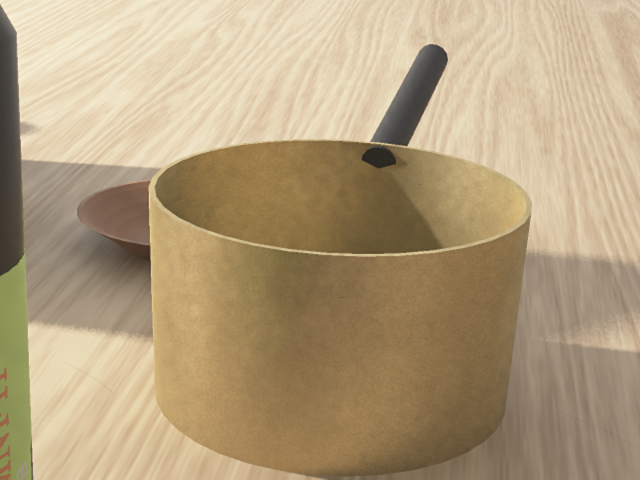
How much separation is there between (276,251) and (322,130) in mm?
661

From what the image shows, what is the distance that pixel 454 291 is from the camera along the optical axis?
0.602 m

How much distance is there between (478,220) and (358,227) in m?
0.082

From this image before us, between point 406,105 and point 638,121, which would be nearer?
point 406,105

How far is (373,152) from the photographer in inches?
29.96

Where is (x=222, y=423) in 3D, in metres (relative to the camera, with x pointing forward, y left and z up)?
(0.628, 0.048, -0.090)

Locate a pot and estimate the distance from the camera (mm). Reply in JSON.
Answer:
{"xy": [337, 321], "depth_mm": 590}

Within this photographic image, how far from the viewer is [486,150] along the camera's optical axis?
119.1cm

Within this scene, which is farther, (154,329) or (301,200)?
(301,200)

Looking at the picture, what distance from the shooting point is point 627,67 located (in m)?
1.585

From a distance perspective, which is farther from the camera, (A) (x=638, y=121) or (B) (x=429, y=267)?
(A) (x=638, y=121)

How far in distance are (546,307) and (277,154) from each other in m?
0.211

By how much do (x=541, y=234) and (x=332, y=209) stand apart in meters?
0.254

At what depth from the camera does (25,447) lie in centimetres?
46.6

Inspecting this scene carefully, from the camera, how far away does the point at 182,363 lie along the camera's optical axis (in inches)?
25.15

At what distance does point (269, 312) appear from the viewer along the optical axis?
59.5 cm

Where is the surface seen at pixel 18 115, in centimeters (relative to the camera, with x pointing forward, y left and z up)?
(43.3, 10.2, 4.2)

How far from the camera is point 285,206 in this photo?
77.1 cm
